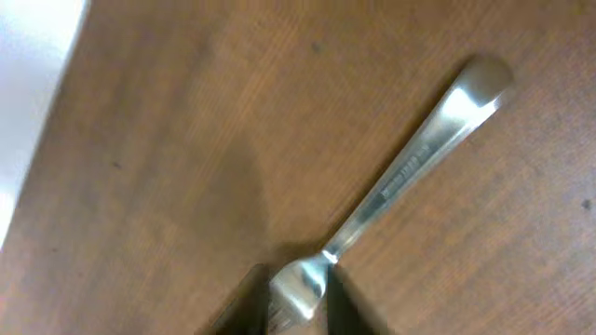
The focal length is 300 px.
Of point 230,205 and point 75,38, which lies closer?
point 230,205

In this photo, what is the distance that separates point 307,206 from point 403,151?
0.058 meters

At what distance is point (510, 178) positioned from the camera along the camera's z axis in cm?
13.3

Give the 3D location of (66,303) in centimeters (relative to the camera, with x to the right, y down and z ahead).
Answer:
(-19.4, 11.7, 25.4)

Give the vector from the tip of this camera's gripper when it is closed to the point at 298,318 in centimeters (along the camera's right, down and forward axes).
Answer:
(0.2, 5.2, 7.6)

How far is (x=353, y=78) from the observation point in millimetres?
152

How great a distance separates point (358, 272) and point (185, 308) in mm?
126

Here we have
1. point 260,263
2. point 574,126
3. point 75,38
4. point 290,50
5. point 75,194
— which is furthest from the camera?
point 75,194

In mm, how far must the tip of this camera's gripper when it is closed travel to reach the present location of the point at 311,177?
77

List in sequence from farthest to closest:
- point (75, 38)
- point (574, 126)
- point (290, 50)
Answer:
point (75, 38) → point (290, 50) → point (574, 126)

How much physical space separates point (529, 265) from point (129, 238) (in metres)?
0.241

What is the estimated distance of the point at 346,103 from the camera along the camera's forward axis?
154mm

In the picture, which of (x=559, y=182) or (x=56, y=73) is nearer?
(x=559, y=182)

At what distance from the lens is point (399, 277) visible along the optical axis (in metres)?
0.155

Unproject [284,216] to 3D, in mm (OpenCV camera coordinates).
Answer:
(-6, 29, 174)

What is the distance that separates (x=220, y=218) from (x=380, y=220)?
3.82 inches

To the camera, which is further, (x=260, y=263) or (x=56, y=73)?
(x=56, y=73)

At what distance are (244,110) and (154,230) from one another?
0.109 meters

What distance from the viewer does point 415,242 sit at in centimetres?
15.0

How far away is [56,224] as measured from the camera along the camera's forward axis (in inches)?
9.73

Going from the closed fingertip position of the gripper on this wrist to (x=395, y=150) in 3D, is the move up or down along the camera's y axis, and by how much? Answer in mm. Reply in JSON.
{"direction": "up", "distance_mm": 43}

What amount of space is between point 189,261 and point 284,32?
156mm

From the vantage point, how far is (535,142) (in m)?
0.129

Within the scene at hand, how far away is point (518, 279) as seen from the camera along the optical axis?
0.448 feet

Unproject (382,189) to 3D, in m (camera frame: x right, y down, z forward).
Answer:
(0.044, 0.012, 0.152)

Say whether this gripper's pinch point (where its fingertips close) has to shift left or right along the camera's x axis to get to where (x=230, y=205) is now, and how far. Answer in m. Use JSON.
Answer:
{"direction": "left", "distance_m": 0.040}

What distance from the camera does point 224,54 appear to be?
0.176 m
